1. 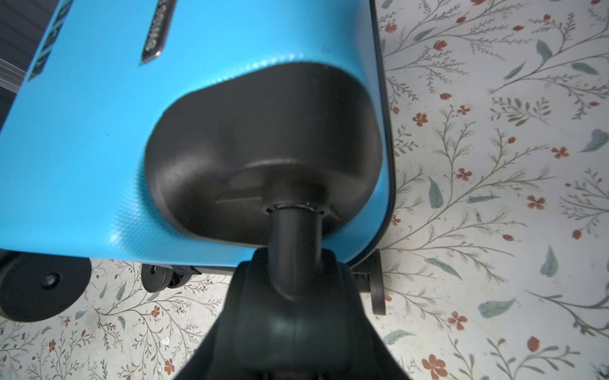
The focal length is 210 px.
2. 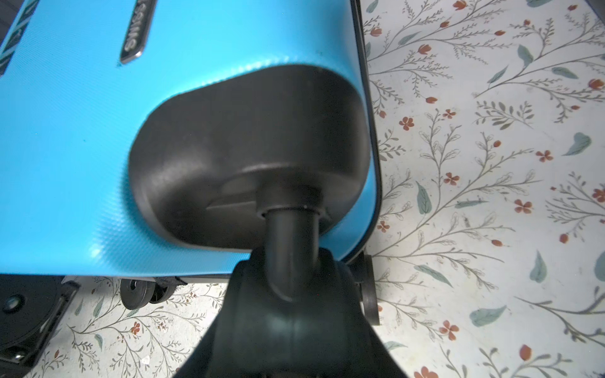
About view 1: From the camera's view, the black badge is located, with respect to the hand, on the left.
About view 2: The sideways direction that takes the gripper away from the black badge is right.
